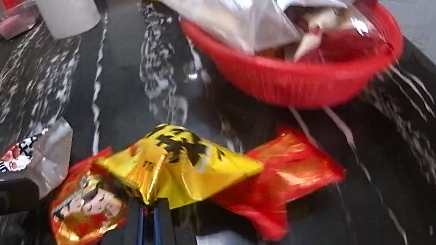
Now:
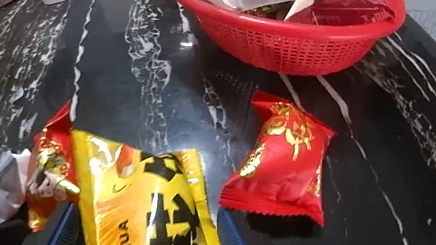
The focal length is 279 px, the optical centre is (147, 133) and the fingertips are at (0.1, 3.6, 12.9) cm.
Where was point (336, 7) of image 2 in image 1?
[340, 44]
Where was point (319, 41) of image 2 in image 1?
[326, 78]
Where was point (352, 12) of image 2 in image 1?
[354, 48]
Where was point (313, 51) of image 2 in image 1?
[321, 87]
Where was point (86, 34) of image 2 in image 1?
[101, 70]
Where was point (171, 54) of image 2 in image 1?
[186, 91]
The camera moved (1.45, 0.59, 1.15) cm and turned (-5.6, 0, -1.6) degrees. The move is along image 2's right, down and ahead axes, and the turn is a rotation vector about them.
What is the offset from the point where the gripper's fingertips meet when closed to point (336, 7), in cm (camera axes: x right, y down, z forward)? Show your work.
In image 1: (340, 44)
Lens distortion: large, but it has little effect on this depth
With the camera's turn undone = (340, 44) rotated by (5.6, 0, 1.6) degrees = (350, 19)
Shift in x = 350 - 336 = 14 px
Pixels from centre = 350 - 147 = 203 px
Depth = (focal length * move right - pixels from centre * move ahead) / shift = (279 * 1.45 - 203 * 1.15) / 14 = (404.55 - 233.45) / 14 = 171.1 / 14 = 12.2 cm
Right of the camera ≈ 10.9 cm
Down from the camera ≈ -7.3 cm
Offset = (right, down, depth) - fingertips = (10.9, -7.3, 12.2) - (0.1, 3.6, 12.9) = (10.8, -10.9, -0.7) cm
Between the fingers? no
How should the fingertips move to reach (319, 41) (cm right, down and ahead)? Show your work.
In image 1: (326, 78)
Lens distortion: too large to triangulate
Depth ≈ 11.7 cm
Right of the camera ≈ 8.8 cm
Down from the camera ≈ -4.7 cm
Offset = (right, down, depth) - fingertips = (8.8, -4.7, 11.7) - (0.1, 3.6, 12.9) = (8.7, -8.3, -1.2) cm
Between the fingers? no
